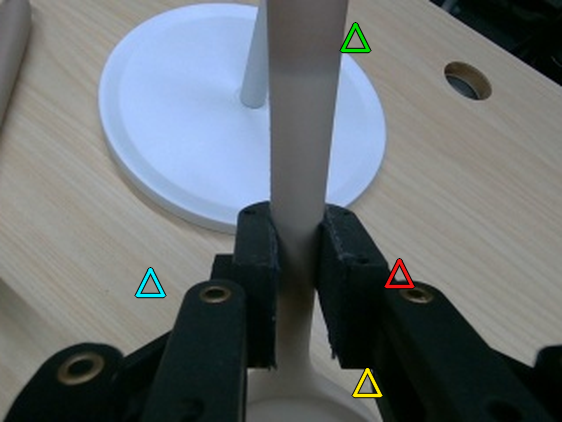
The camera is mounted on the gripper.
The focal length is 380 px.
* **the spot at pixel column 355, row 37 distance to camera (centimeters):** 36
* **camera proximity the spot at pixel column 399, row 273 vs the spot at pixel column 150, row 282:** spot at pixel column 150, row 282
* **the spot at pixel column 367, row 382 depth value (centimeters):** 22
